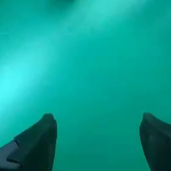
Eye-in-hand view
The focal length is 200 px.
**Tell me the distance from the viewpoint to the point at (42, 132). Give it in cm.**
Maybe 7.9 cm.

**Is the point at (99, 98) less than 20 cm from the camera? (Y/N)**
N

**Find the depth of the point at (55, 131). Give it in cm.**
9.6 cm from the camera.

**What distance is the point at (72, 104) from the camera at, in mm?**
That's 303 mm.

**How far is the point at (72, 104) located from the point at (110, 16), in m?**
Estimated: 0.166 m.

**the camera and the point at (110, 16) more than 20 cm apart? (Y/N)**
Y

